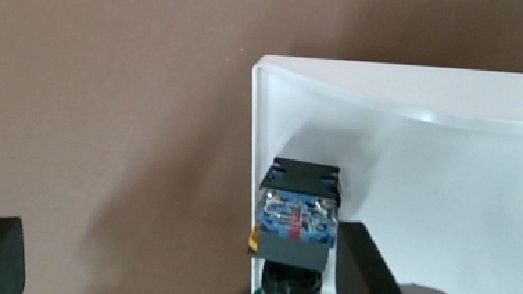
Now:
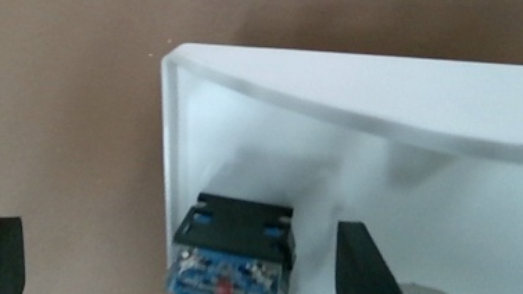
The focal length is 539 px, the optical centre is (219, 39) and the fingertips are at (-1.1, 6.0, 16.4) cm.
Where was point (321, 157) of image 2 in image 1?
[362, 131]
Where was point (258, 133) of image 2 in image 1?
[318, 116]
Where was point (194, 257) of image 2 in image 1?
[276, 196]
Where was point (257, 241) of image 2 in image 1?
[317, 186]
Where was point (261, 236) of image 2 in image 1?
[319, 183]
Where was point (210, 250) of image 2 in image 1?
[286, 191]
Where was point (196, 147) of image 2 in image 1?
[274, 127]
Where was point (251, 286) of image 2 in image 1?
[314, 214]
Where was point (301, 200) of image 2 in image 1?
[346, 162]
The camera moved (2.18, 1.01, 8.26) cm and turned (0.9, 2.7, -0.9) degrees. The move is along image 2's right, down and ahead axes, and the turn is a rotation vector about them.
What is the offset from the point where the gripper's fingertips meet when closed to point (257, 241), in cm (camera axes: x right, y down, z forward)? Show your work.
Same point in image 1: (317, 186)
Lens distortion: small
With the camera's turn undone = (317, 186) rotated by (-0.9, -2.7, 0.9) degrees = (289, 195)
Parallax in y = 195 - 241 = -46 px
Pixels from centre = 195 - 39 = 156 px
Depth = (focal length * move down - pixels from centre * move ahead) / parallax = (539 * 1.01 - 156 * 8.26) / (-46) = (544.39 - 1288.56) / (-46) = -744.17 / (-46) = 16.2 cm
Right of the camera = (x - centre x) * depth / focal length = (257 - 219) * 16.2 / 539 = 1.1 cm
Down from the camera = (y - centre y) * depth / focal length = (241 - 39) * 16.2 / 539 = 6.1 cm
Offset = (right, down, depth) - fingertips = (1.1, 6.1, 16.2) - (-1.1, 6.0, 16.4) = (2.2, 0.1, -0.2) cm
Between the fingers? maybe
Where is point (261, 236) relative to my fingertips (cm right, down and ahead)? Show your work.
Same point in image 1: (319, 183)
Lens distortion: small
With the camera's turn undone = (319, 183) rotated by (-0.9, -2.7, 0.9) degrees = (291, 192)
Parallax in y = 192 - 236 = -44 px
Pixels from centre = 192 - 39 = 153 px
Depth = (focal length * move down - pixels from centre * move ahead) / parallax = (539 * 1.01 - 153 * 8.26) / (-44) = (544.39 - 1263.78) / (-44) = -719.39 / (-44) = 16.3 cm
Right of the camera = (x - centre x) * depth / focal length = (261 - 219) * 16.3 / 539 = 1.3 cm
Down from the camera = (y - centre y) * depth / focal length = (236 - 39) * 16.3 / 539 = 6.0 cm
Offset = (right, down, depth) - fingertips = (1.3, 6.0, 16.3) - (-1.1, 6.0, 16.4) = (2.4, 0.0, -0.1) cm
Between the fingers? maybe
